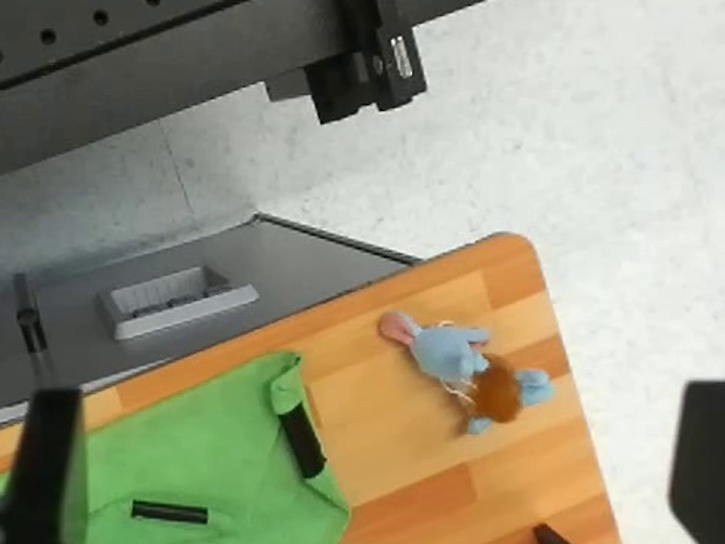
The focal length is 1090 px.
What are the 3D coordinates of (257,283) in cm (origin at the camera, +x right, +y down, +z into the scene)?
(-8.4, 0.9, 85.1)

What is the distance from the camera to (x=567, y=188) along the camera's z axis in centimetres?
136.9

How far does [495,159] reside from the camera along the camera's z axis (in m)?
1.337

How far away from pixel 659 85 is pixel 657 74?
13 mm

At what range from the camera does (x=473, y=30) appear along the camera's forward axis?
1308 millimetres

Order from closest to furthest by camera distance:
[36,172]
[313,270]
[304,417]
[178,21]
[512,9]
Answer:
1. [178,21]
2. [304,417]
3. [313,270]
4. [36,172]
5. [512,9]

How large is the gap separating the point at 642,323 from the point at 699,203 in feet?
0.534

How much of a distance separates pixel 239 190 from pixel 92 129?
72.8 cm

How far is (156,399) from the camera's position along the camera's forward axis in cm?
68.5

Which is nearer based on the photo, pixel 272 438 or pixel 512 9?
pixel 272 438

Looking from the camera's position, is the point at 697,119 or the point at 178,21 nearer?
the point at 178,21

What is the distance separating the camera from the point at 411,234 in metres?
1.318

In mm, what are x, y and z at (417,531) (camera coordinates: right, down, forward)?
(35, 171, 725)

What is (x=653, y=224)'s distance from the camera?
1.408 m

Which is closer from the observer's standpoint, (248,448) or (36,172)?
(248,448)

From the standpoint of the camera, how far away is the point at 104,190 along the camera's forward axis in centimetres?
120.7

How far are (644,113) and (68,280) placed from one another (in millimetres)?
722

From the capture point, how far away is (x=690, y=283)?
1433mm

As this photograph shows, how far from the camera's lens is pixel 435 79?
51.28 inches

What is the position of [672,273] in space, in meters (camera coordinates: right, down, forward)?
(0.379, 0.003, 1.424)

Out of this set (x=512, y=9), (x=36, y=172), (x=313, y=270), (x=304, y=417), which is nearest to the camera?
(x=304, y=417)

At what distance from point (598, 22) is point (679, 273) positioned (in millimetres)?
328

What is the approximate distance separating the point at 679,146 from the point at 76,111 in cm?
103.3
